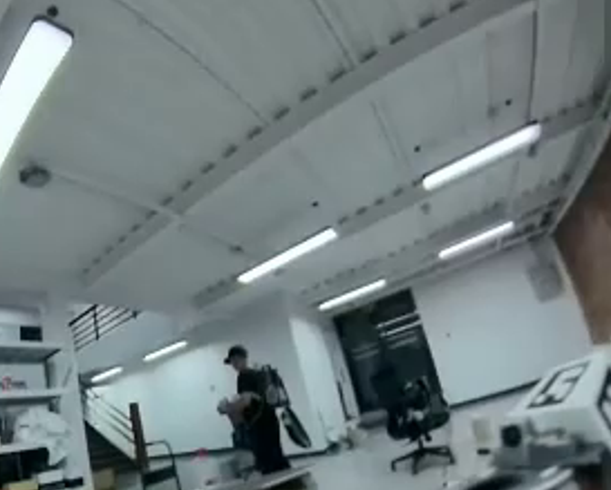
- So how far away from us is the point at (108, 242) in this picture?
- The camera is 298.3 cm from the point at (108, 242).
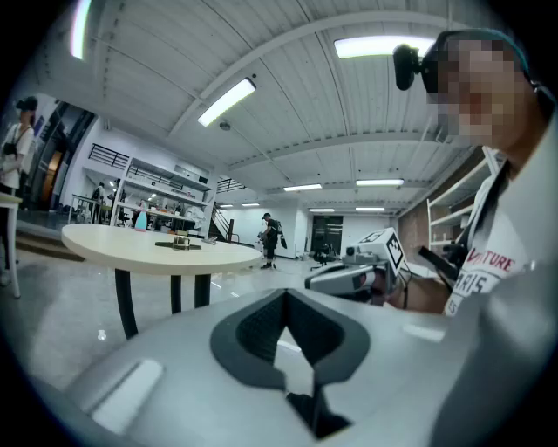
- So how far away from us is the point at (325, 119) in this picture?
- The camera is 178.2 cm from the point at (325, 119).
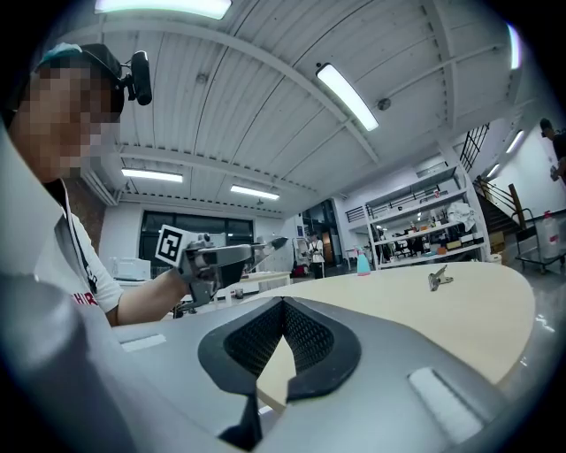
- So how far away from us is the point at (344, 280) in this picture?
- The camera is 69.0 cm from the point at (344, 280).
